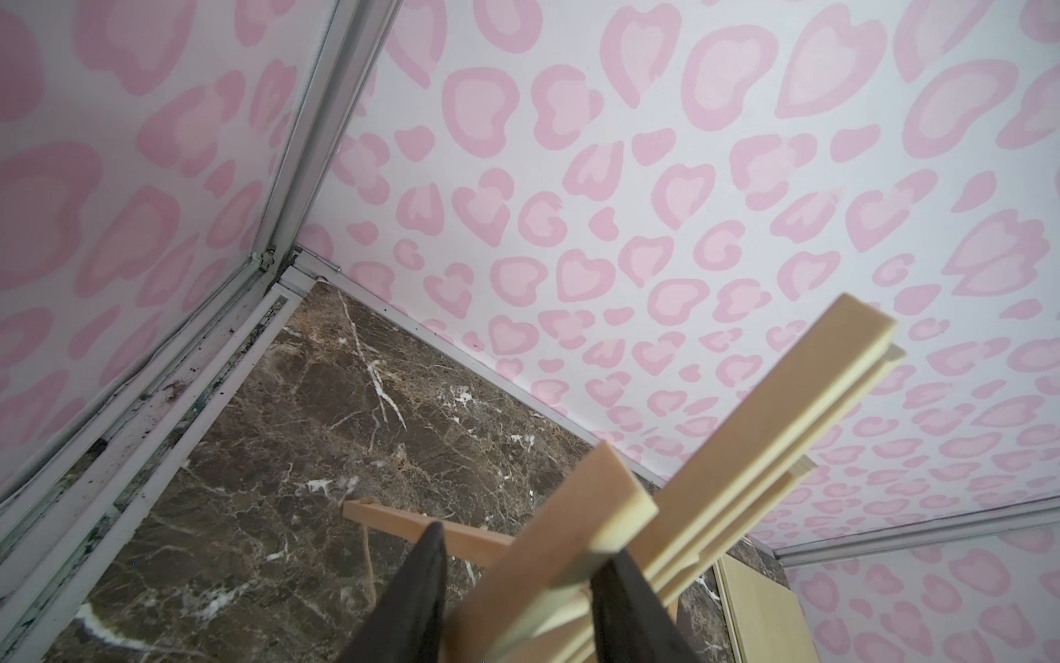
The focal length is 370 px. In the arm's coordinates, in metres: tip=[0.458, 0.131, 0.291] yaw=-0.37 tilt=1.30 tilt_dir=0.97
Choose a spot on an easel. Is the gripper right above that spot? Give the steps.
Easel: at (520, 620)
Spot straight below the gripper: (487, 552)
Error right in the picture ~ -0.009 m (as if seen from straight overhead; perspective puts the point's pixel right of the landing spot)
Error up in the picture ~ -0.018 m
Picture right, in the arm's axes = (cos(yaw), sin(yaw)) = (cos(-0.37), sin(-0.37)) = (0.932, -0.362)
Picture up, in the arm's axes = (-sin(yaw), cos(yaw)) = (0.362, 0.932)
Move = error right * picture right + error up * picture up = -0.009 * (0.932, -0.362) + (-0.018) * (0.362, 0.932) = (-0.015, -0.014) m
Target = tip + move = (0.458, 0.131) + (-0.015, -0.014) = (0.443, 0.117) m
Distance to move = sqrt((-0.015)**2 + (-0.014)**2) = 0.021 m
Lined up (within 0.02 m)? 0.021 >= 0.02, so no
